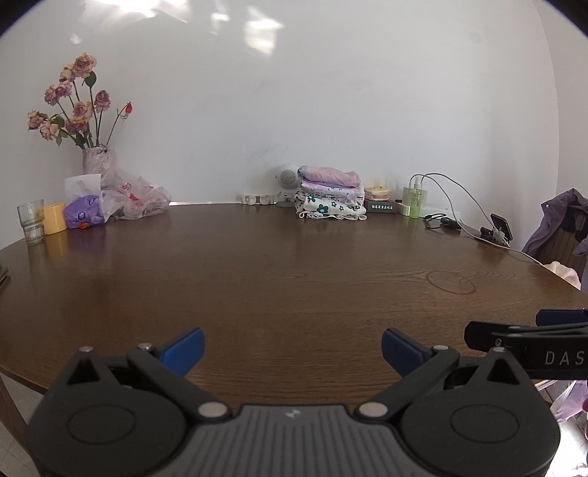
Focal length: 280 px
[request] Please report the distance between the lens and the surface at (286, 238). Round it.
[reply] From the lens, the surface at (286, 238) is about 20 inches away.
[request] Is distance camera to the surface at (176, 190) smaller than 20 inches?
[reply] No.
[request] Is distance camera to the surface at (440, 258) smaller than 34 inches?
[reply] Yes.
[request] Compare the depth of the surface at (401, 279) and the surface at (505, 215). Which is farther?
[reply] Between the surface at (505, 215) and the surface at (401, 279), the one that lies farther from the camera is the surface at (505, 215).
[request] How far off is the surface at (82, 193) from whoever took this picture? Round it.
[reply] From the lens, the surface at (82, 193) is about 22 inches away.
[request] So how far away from us is the surface at (157, 65) in this picture? Round it.
[reply] The depth of the surface at (157, 65) is 26 inches.
[request] distance from the surface at (176, 190) to the surface at (440, 258)? Round it.
[reply] The surface at (440, 258) lies at a distance from the surface at (176, 190) of about 32 inches.
[request] need distance the surface at (82, 193) to the surface at (401, 279)
Round it.
[reply] The Euclidean distance from the surface at (82, 193) to the surface at (401, 279) measures 31 inches.
